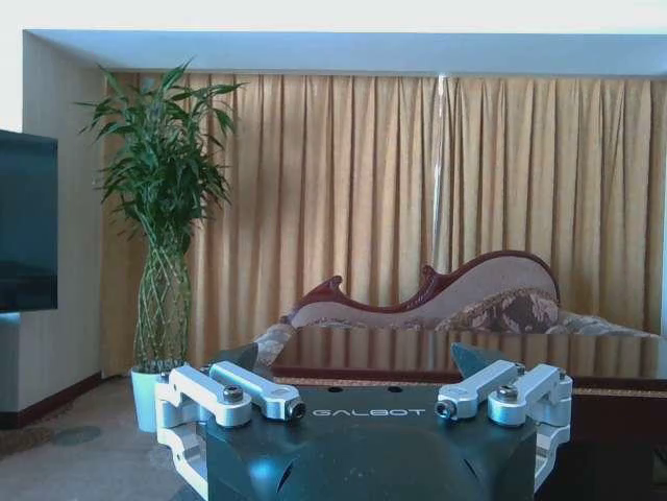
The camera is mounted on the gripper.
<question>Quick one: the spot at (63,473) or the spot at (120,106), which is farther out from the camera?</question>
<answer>the spot at (120,106)</answer>
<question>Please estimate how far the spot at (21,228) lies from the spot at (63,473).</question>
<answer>1.24 metres</answer>
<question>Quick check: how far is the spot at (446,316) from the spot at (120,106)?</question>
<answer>2.69 metres</answer>
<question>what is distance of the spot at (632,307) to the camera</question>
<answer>3.05 metres</answer>
